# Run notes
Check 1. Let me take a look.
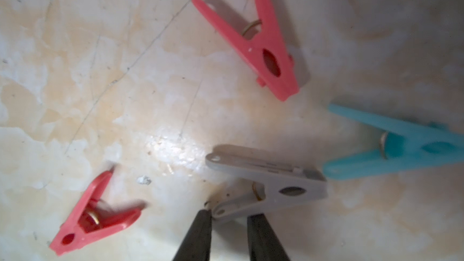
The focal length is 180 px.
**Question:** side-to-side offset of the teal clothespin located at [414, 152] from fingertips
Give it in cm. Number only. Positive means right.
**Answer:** 7.5

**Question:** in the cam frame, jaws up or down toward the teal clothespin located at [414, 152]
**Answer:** up

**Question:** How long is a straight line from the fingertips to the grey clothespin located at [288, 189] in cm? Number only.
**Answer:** 3.6

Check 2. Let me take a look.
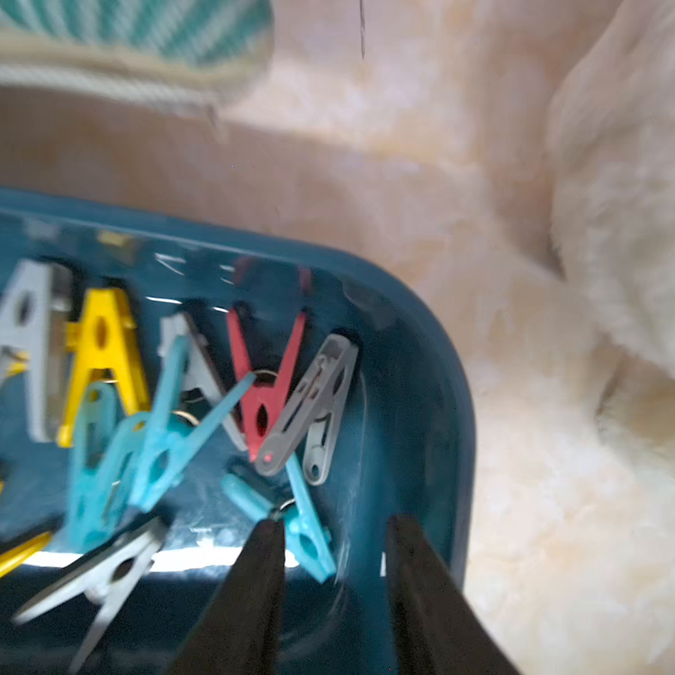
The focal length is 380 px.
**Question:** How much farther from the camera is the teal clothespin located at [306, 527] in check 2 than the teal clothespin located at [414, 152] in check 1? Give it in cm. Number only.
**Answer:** 7.9

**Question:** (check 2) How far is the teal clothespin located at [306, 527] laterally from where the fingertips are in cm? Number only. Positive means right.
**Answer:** -1.1

